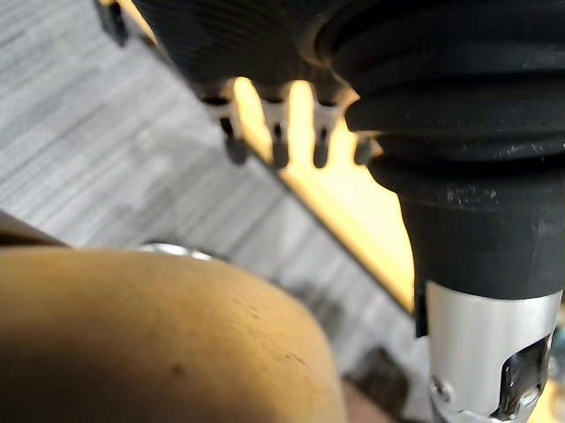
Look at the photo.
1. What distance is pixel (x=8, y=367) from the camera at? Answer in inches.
2.6 inches
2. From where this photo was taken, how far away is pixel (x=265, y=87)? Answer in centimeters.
10.3 centimeters
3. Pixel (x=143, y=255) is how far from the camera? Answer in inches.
4.1 inches
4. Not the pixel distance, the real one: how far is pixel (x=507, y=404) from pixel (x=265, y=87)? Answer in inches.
5.0 inches
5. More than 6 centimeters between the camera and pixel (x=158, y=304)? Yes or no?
yes
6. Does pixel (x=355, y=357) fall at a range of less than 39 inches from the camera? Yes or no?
yes
